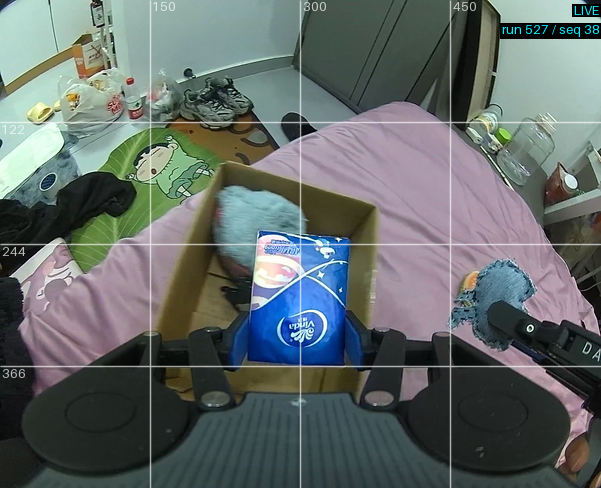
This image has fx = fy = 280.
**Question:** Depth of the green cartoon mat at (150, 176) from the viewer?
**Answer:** 81.4 centimetres

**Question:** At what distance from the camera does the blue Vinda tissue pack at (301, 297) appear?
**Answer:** 13.4 centimetres

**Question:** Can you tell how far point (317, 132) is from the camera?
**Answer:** 42.0 centimetres

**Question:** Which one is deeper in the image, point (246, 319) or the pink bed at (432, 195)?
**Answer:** the pink bed at (432, 195)

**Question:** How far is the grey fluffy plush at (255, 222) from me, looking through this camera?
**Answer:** 22.4 centimetres

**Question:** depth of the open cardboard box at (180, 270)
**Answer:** 19.4 centimetres

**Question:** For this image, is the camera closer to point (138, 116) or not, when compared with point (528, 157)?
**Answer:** nope

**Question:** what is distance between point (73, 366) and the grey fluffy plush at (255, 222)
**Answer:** 23.1 centimetres

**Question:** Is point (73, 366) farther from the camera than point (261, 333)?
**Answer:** yep

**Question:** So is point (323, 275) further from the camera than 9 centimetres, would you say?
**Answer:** yep

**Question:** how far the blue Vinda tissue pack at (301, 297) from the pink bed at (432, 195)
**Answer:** 35.2 centimetres

